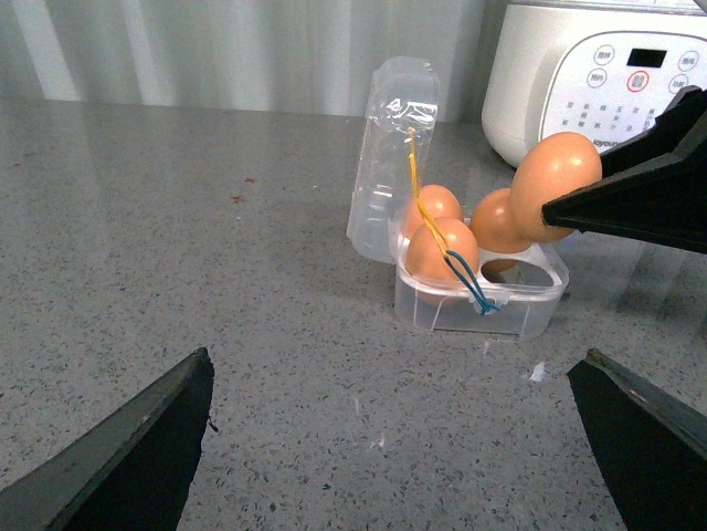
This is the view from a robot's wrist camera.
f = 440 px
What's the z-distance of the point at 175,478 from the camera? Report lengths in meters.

Estimated at 0.083 meters.

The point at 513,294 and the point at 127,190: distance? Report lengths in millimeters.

Looks like 357 millimeters.

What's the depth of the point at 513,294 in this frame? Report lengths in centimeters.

Depth: 24.2 centimeters.

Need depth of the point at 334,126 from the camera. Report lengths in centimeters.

65.3 centimeters.

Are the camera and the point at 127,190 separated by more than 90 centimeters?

no

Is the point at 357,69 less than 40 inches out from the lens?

yes

